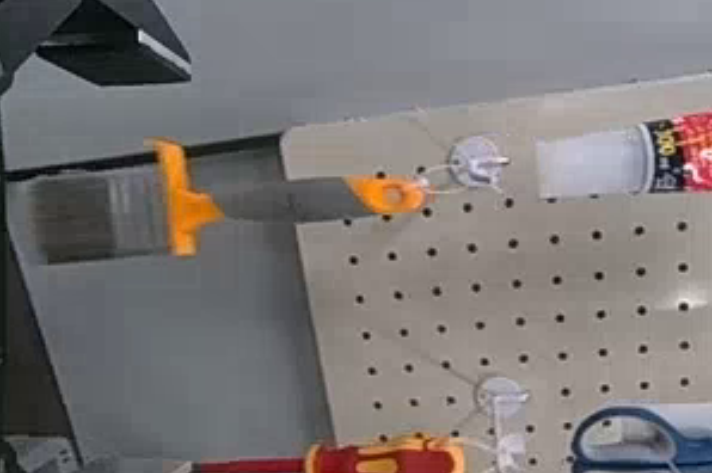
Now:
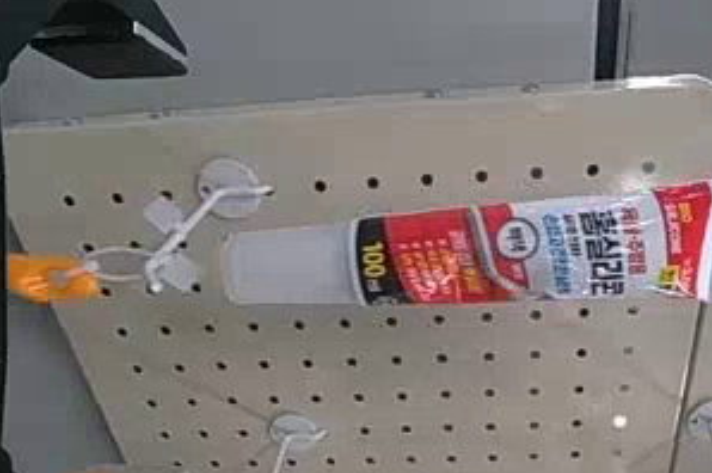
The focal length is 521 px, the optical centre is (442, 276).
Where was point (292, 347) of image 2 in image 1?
[508, 306]
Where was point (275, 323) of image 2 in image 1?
[497, 282]
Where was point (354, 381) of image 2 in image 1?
[560, 338]
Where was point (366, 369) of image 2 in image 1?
[572, 325]
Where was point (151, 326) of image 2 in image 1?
[386, 291]
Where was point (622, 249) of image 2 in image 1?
out of view
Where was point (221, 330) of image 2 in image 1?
[447, 293]
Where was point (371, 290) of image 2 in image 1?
[662, 167]
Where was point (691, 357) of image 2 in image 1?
out of view
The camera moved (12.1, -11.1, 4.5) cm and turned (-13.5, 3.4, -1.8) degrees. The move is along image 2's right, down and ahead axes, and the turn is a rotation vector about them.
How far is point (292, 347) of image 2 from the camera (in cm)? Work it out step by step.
Same point in image 1: (508, 306)
Lens distortion: small
Without the rotation = (508, 306) rotated by (13.5, -3.4, 1.8) degrees = (478, 184)
Disparity in x = 478 - 292 = 186 px
Pixels from centre = 478 - 442 = 36 px
Depth = (focal length · move right - pixels from centre · move ahead) / disparity = (521 · 12.1 - 36 · 4.5) / 186 = (6304.1 - 162) / 186 = 6142.1 / 186 = 33.0 cm
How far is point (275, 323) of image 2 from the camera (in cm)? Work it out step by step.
Same point in image 1: (497, 282)
Lens distortion: small
Without the rotation = (497, 282) rotated by (13.5, -3.4, 1.8) degrees = (468, 159)
Disparity in x = 468 - 275 = 193 px
Pixels from centre = 468 - 442 = 26 px
Depth = (focal length · move right - pixels from centre · move ahead) / disparity = (521 · 12.1 - 26 · 4.5) / 193 = (6304.1 - 117) / 193 = 6187.1 / 193 = 32.1 cm
